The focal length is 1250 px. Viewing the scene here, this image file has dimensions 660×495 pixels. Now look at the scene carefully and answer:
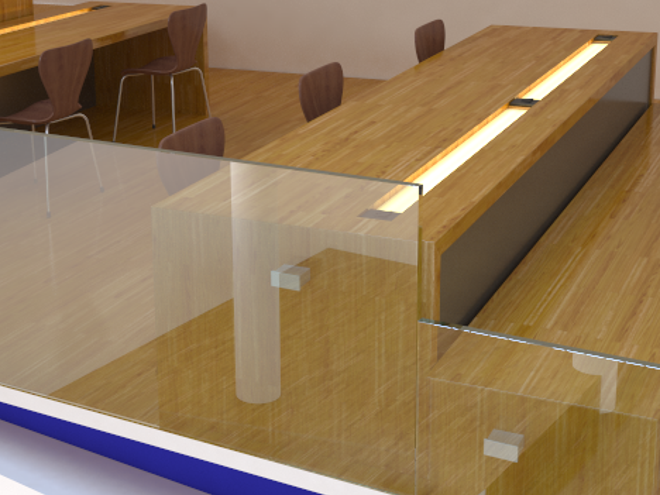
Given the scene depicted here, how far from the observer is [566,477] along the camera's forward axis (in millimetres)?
2838

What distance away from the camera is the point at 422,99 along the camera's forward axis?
174 inches

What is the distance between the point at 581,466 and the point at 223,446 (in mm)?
939

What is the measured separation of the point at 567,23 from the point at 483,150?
12.4ft

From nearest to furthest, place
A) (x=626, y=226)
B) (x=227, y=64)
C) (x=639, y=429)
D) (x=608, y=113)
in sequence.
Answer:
(x=639, y=429), (x=626, y=226), (x=608, y=113), (x=227, y=64)

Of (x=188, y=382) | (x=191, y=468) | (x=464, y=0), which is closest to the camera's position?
(x=188, y=382)

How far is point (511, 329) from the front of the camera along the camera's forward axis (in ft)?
10.7

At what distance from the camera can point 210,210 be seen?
3.07 meters

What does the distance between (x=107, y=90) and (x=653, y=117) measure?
3.12m

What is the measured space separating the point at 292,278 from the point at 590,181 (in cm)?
188

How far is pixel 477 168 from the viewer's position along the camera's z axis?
3559 millimetres

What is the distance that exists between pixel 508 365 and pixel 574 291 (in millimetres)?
776

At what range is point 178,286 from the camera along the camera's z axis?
319 cm

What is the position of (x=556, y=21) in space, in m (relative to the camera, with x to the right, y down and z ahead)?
(1.30, -1.31, 7.30)

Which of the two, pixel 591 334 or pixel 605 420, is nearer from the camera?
pixel 605 420

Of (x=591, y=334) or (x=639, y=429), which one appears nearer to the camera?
(x=639, y=429)

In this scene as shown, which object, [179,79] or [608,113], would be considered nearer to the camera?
[608,113]

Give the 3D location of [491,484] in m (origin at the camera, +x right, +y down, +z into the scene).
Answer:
(0.36, 0.53, 2.93)

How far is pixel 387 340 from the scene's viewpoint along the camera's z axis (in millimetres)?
2948

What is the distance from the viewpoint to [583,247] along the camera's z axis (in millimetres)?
3879

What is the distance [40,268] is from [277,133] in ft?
10.5

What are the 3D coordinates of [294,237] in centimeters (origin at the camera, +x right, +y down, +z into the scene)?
(-9, -2, 298)

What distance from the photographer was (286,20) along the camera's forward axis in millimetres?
7949
